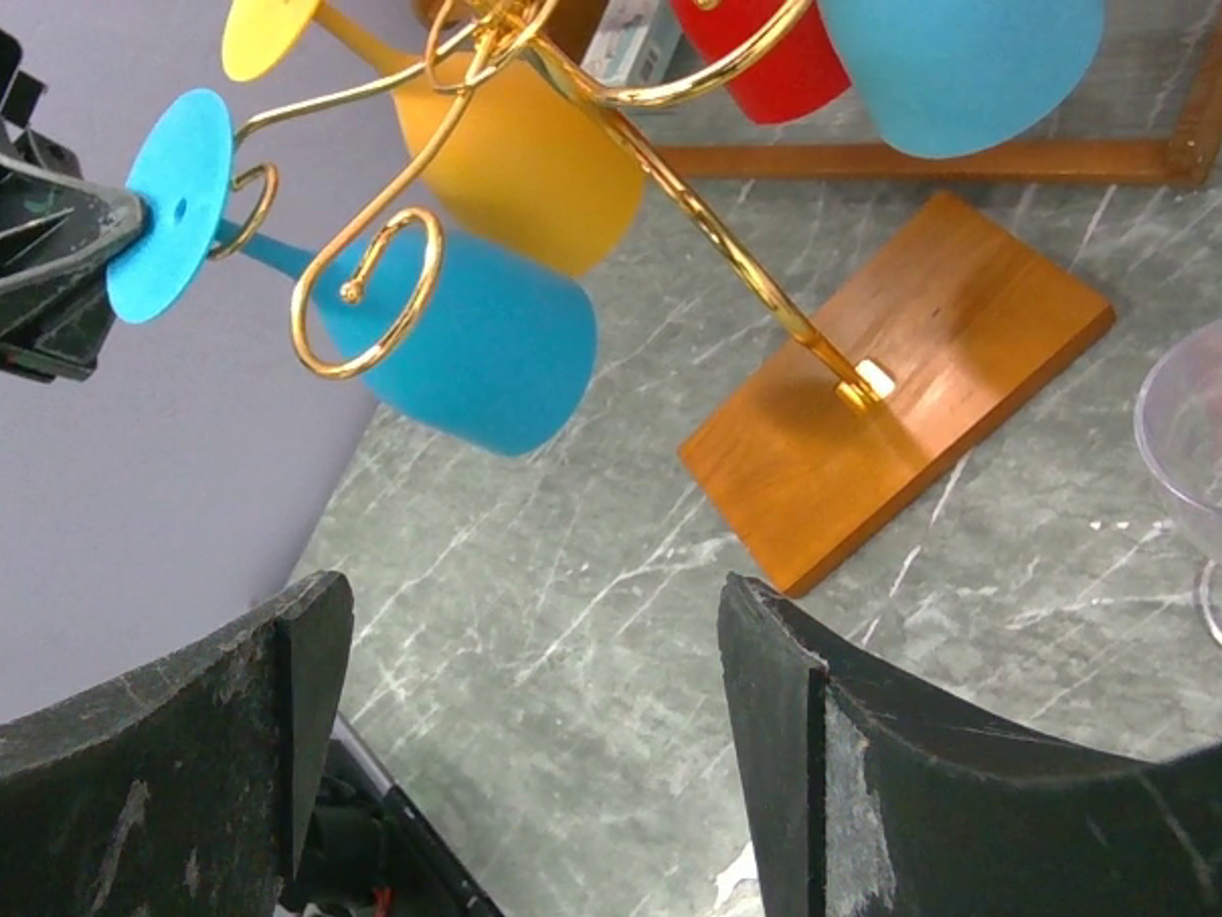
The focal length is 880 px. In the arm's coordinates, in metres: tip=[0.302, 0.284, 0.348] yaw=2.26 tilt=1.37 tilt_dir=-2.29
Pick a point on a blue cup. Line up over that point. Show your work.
Blue cup: at (966, 69)
Where the gripper would land: (1027, 777)
Offset right in the picture ≈ 0.071 m (measured in the arm's xy plane; from this camera angle, the point appears left of the landing spot)
Offset up in the picture ≈ 0.187 m
Picture right, in the arm's axes = (cos(yaw), sin(yaw)) = (cos(2.26), sin(2.26)) = (-0.636, 0.772)
Picture up, in the arm's axes = (-sin(yaw), cos(yaw)) = (-0.772, -0.636)
Move = offset right × picture right + offset up × picture up = 0.071 × (-0.636, 0.772) + 0.187 × (-0.772, -0.636) = (-0.190, -0.064) m
New position = tip + move = (0.302, 0.284) + (-0.190, -0.064) = (0.112, 0.220) m
Distance to move = √((-0.190)² + (-0.064)²) = 0.200 m
Lined up already (within 0.02 m)? 0.200 ≥ 0.02, so no
